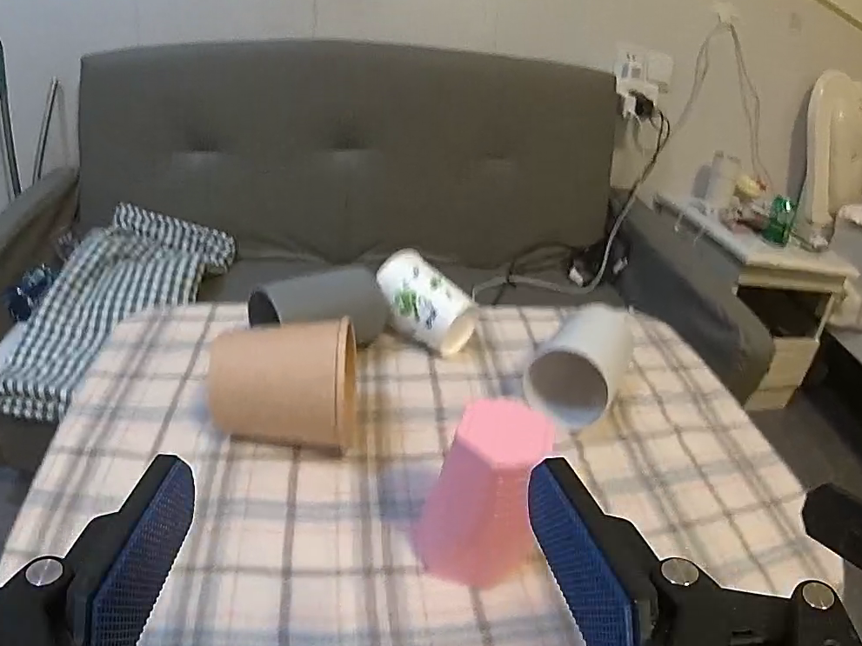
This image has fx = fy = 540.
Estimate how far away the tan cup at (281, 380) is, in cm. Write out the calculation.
Physical size: about 7.6 cm
Opposite edges: (281, 325), (281, 442)
Size in the image = 442 - 325 = 117 px
Depth = focal length * physical size / size in the image = 540 * 7.6 / 117 = 35.1 cm
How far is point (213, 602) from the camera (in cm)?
25.3
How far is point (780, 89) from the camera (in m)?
1.04
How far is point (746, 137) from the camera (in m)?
1.12
